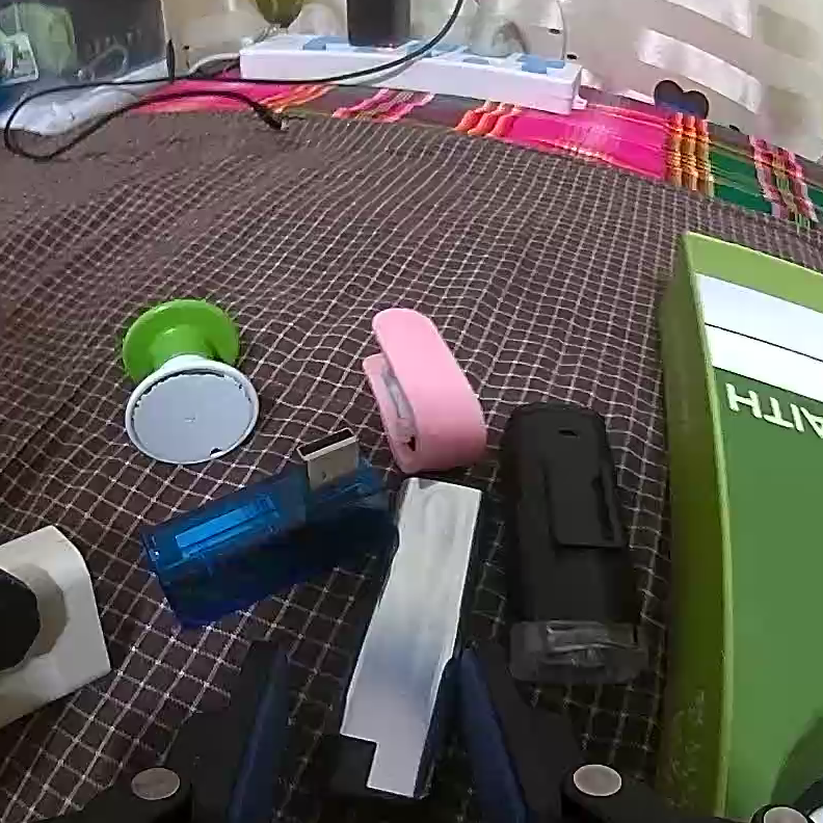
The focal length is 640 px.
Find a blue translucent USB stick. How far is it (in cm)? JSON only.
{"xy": [317, 518], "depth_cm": 13.3}
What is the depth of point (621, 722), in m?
0.122
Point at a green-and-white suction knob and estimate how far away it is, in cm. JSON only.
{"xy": [190, 409], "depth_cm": 15.3}
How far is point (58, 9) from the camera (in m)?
0.376
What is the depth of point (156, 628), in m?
0.137
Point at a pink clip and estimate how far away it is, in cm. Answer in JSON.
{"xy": [426, 400], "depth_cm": 14.9}
